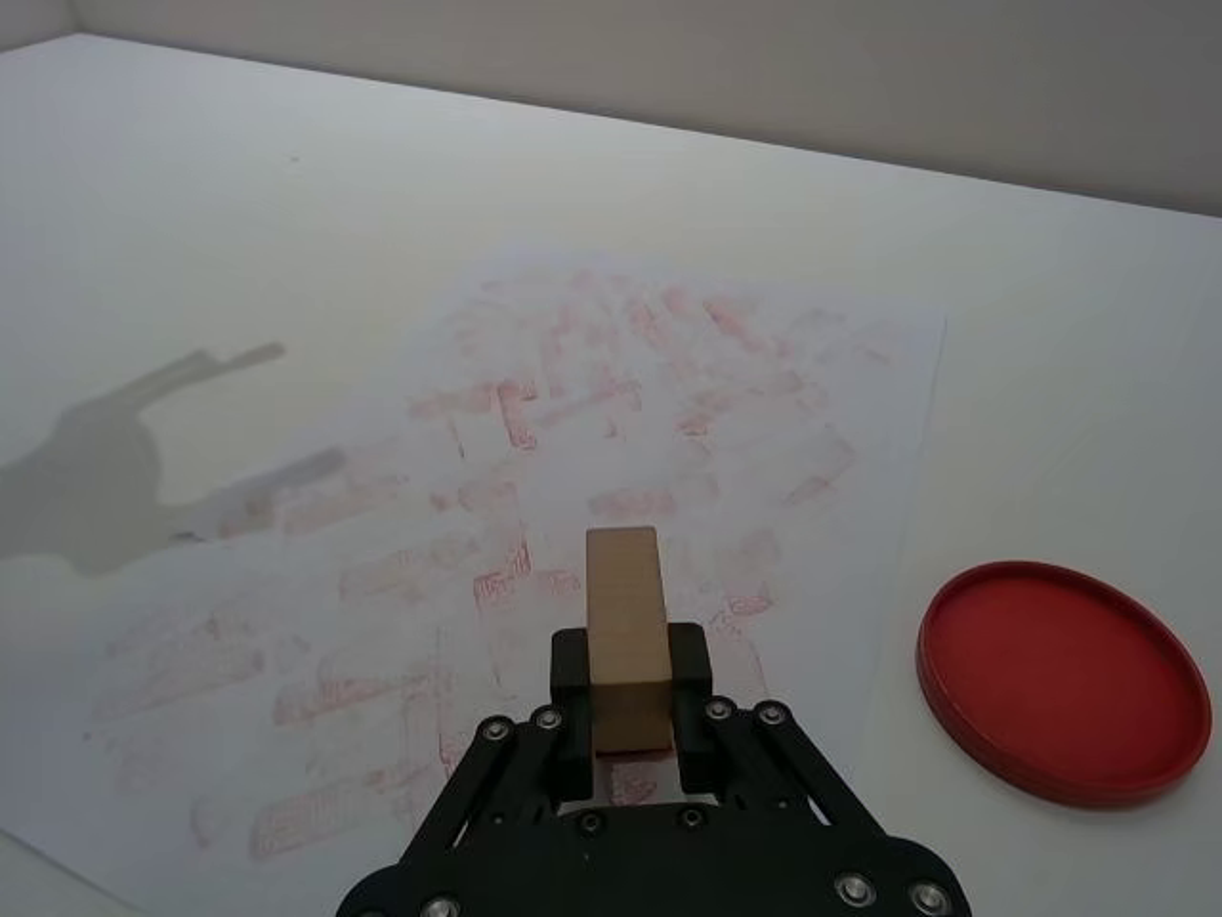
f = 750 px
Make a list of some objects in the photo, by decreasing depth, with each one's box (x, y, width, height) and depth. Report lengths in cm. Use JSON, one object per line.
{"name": "white paper sheet", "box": [0, 250, 943, 665], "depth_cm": 19.0}
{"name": "red round dish", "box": [916, 562, 295, 246], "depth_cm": 18.6}

